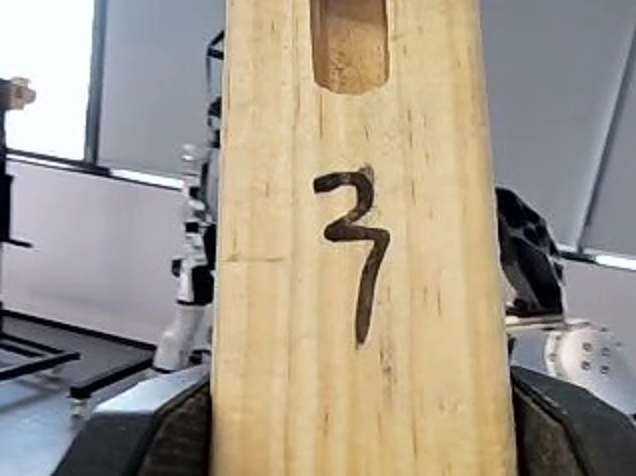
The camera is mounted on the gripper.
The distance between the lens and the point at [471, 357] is 7.9 cm.
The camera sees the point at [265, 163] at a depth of 9.6 cm.
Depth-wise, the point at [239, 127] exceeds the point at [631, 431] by 3.4 cm.
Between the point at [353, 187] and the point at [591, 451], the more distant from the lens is the point at [353, 187].
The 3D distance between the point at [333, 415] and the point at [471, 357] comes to 2.0 cm.
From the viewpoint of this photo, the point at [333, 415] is 7.9 cm away.
